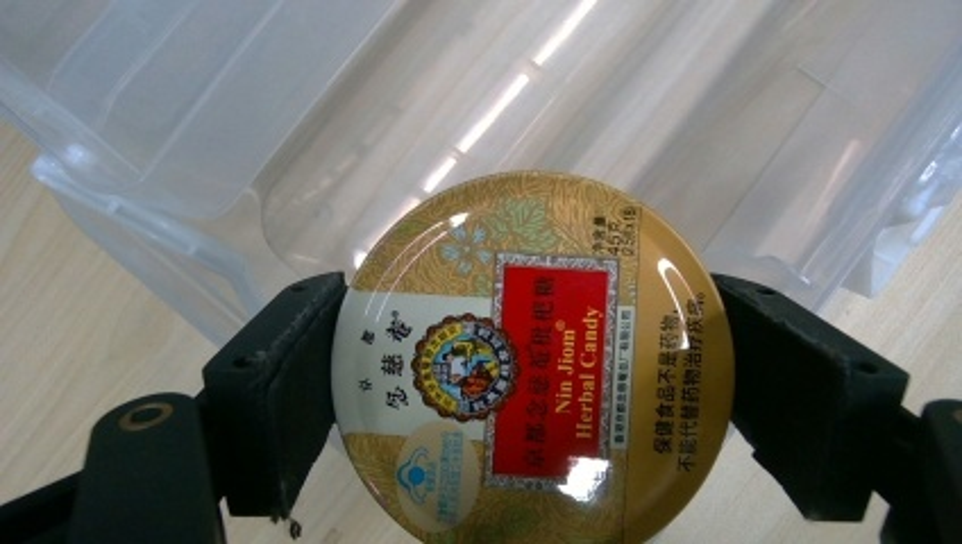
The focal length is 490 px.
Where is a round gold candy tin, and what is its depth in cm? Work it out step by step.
Location: (536, 363)
Opposite edges: (334, 357), (731, 357)
Size in pixels = 731 - 334 = 397 px
True size ~ 6.6 cm
Distance from the camera = focal length * true size / size in pixels = 490 * 6.6 / 397 = 8.1 cm
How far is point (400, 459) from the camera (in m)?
0.081
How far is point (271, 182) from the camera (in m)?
0.230
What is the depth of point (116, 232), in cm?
23.2
